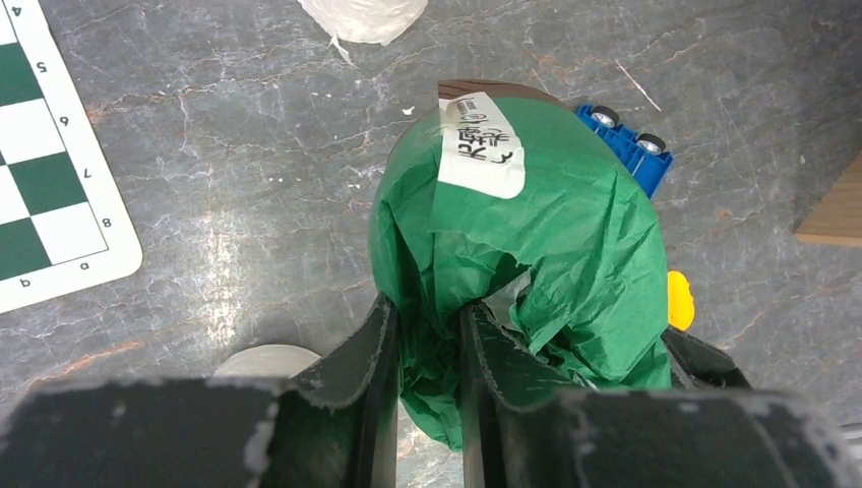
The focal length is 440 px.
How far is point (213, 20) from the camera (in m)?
0.325
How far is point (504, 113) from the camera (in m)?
0.122
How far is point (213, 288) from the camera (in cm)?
34.3
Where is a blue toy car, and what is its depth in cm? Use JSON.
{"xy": [641, 153], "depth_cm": 39.4}
